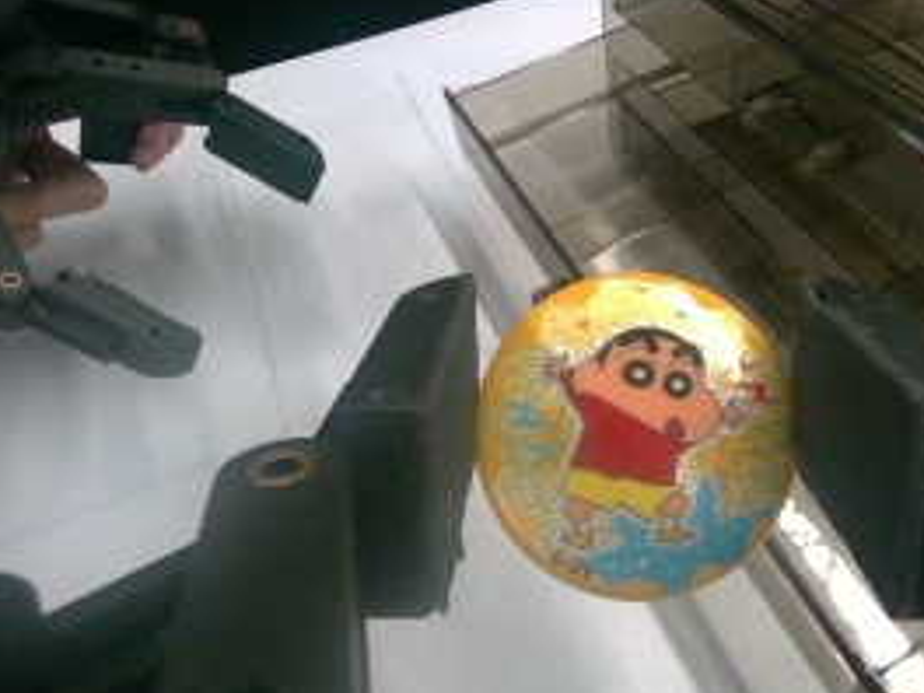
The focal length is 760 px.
Operator: Determine the physical width of the round cartoon badge at (635, 421).
[A] 312 millimetres
[B] 74 millimetres
[C] 36 millimetres
[D] 152 millimetres
Robot: [C] 36 millimetres
Operator: So how far away from us is the round cartoon badge at (635, 421) in this picture?
[A] 49 millimetres
[B] 83 millimetres
Robot: [B] 83 millimetres
